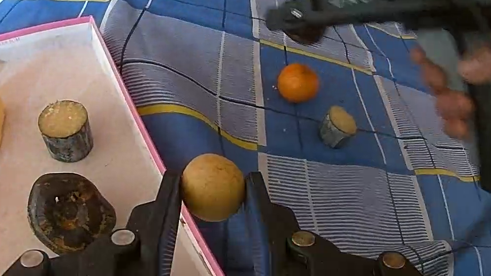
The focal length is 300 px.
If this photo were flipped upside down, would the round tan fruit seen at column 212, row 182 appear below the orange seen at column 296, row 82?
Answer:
no
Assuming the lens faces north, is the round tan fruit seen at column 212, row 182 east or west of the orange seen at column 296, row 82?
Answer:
west
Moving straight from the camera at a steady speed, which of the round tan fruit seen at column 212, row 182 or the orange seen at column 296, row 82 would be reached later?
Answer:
the orange
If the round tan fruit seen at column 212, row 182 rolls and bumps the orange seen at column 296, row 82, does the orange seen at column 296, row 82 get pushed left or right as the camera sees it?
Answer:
right
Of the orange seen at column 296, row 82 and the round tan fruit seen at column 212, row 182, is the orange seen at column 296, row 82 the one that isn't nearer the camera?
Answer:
yes
